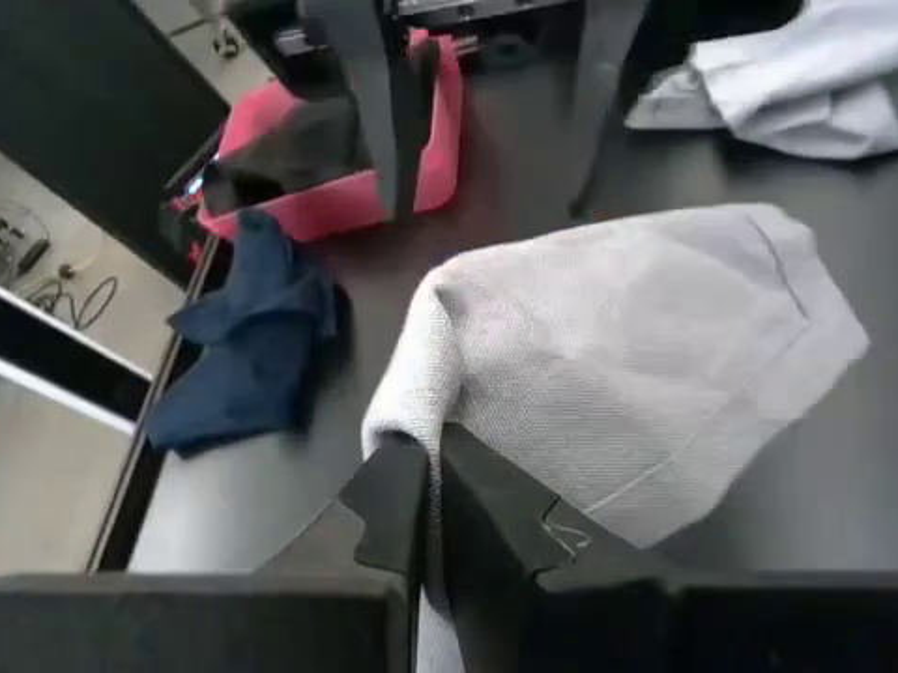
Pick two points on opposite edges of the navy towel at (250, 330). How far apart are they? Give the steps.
Actual size ≈ 19.2 cm
Edges: (205, 443), (287, 240)
Size in pixels = √((287 − 205)² + (443 − 240)²) = 219 px
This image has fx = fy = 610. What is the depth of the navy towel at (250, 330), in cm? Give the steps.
Depth = focal length × actual size / size in pixels = 610 × 19.2 / 219 = 53.5 cm
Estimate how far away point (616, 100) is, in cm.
17.4
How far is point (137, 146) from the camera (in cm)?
175.1
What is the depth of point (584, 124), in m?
0.174
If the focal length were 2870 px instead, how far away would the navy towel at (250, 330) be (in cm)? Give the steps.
Depth = focal length × actual size / size in pixels = 2870 × 19.2 / 219 = 251.6 cm
